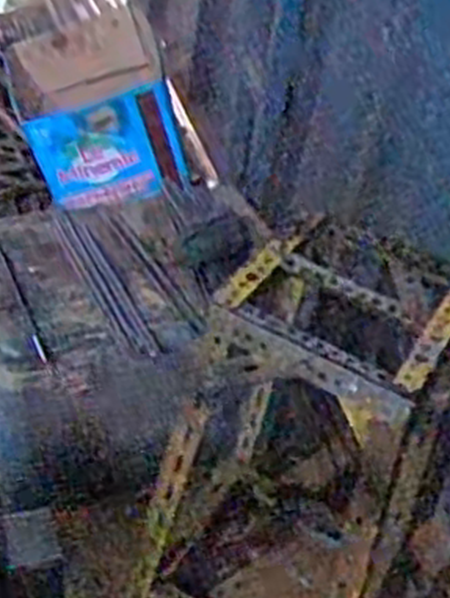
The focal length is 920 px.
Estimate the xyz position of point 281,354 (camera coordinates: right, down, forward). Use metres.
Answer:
(0.063, 0.062, 1.028)

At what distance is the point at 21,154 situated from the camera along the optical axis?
2007 mm

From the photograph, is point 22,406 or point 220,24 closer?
point 22,406

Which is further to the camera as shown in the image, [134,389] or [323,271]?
[134,389]

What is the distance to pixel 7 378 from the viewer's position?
3.852 ft

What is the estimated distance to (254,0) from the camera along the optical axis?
1742 millimetres

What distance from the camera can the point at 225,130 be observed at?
2362 mm

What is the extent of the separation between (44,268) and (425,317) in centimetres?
54.5

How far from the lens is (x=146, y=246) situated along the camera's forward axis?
138.0 cm

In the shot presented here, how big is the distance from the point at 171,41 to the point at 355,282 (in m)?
1.257

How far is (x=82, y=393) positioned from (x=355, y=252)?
15.48 inches

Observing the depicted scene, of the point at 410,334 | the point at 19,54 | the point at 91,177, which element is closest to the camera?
the point at 410,334

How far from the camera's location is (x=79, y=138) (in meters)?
1.721

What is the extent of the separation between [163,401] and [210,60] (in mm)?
1261

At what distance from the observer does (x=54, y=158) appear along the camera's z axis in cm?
181.7

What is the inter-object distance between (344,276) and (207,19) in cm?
130.1

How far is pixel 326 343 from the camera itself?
1.025m

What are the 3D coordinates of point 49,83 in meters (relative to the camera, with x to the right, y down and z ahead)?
(-0.384, -0.468, 2.035)

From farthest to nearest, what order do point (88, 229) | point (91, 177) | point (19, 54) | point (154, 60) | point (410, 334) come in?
1. point (154, 60)
2. point (19, 54)
3. point (91, 177)
4. point (88, 229)
5. point (410, 334)

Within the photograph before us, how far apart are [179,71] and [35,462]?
1.257m

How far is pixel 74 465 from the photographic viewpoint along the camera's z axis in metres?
1.234

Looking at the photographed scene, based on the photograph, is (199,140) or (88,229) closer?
(88,229)

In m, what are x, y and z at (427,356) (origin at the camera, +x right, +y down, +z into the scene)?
(0.220, 0.064, 1.023)
